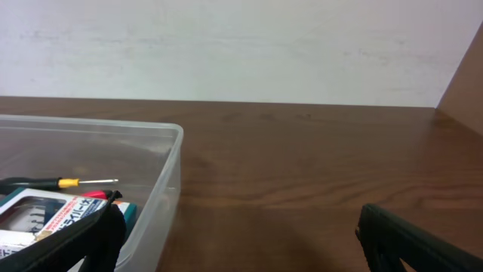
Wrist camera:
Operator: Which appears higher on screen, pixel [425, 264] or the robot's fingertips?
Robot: The robot's fingertips
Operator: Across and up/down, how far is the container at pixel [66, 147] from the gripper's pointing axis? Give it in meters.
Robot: 0.224 meters left, then 0.073 meters down
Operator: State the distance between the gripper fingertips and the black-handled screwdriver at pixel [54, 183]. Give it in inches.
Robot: About 12.8 inches
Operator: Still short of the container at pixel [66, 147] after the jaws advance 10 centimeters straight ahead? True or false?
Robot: True
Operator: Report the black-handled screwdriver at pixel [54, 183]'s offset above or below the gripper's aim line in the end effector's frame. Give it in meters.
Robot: 0.117 meters down
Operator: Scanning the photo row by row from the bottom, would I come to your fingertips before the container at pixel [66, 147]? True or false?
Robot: True
